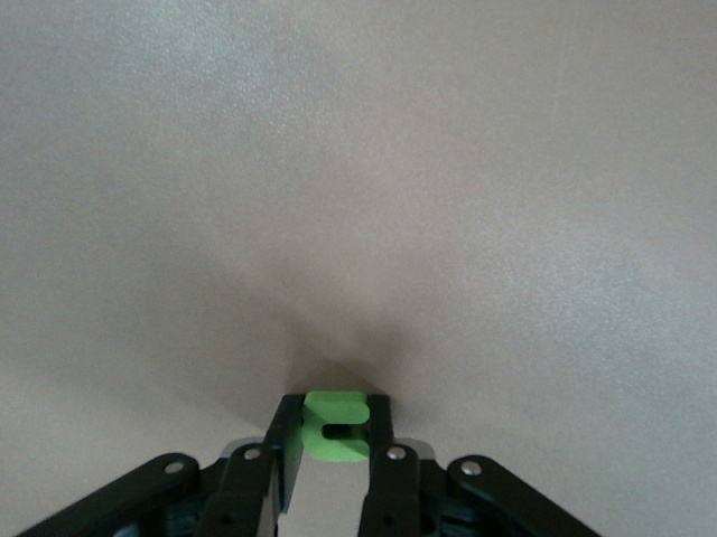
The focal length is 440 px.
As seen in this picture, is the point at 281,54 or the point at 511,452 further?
the point at 511,452

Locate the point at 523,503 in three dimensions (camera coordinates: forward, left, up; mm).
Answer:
(96, -36, -52)

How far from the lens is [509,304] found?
5.86 inches

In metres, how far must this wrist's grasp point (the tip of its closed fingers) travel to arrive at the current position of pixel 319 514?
0.031

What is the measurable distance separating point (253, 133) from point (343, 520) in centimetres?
14.6

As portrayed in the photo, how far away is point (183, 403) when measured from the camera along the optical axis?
0.159 metres

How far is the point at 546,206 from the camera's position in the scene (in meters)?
0.143

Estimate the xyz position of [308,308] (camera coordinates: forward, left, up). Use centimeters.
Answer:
(15.1, 1.9, -1.2)

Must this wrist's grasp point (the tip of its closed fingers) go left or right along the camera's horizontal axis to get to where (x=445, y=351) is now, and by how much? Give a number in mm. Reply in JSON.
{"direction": "right", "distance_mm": 40}

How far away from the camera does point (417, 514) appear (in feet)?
0.289

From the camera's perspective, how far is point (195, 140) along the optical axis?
0.466 feet

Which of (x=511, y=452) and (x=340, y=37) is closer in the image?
(x=340, y=37)

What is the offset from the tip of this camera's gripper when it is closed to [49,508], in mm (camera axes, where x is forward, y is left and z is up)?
(4, 112, -30)

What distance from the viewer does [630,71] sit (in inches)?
5.29

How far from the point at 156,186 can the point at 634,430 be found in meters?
0.189

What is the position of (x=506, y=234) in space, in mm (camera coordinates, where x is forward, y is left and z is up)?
(145, -48, 13)

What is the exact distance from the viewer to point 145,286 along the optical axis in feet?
0.497

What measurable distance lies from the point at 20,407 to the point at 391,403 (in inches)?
5.46

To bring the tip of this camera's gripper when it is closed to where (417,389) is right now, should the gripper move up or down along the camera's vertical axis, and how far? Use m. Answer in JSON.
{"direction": "up", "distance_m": 0.021}

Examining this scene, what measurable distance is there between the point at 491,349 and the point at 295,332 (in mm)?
69

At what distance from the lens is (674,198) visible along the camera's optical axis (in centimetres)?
14.1

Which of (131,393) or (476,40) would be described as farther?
(131,393)

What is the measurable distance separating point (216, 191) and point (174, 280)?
0.035 metres

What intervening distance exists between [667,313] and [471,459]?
91mm

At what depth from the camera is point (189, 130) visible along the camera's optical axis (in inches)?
5.58
